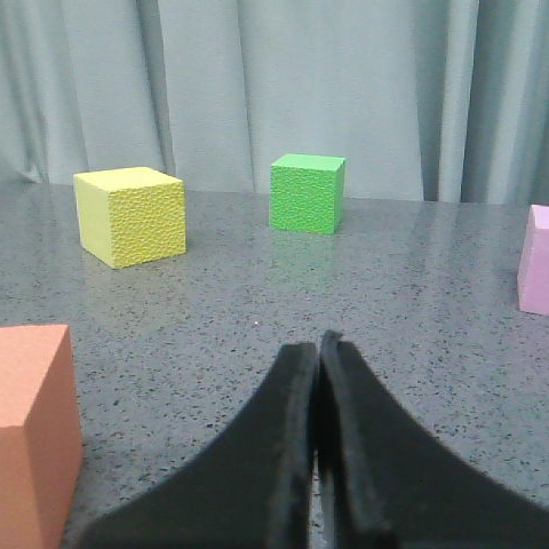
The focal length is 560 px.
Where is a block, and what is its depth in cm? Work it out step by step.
Location: (130, 208)
Endpoints: (79, 222), (185, 211)
Size in the image = √((185 - 79)² + (222 - 211)²) = 107 px
Real size ≈ 8.4 cm
Distance = focal length × real size / size in the image = 560 × 8.4 / 107 = 44.0 cm
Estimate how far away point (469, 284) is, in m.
0.417
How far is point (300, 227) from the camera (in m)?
0.518
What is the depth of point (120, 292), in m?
0.380
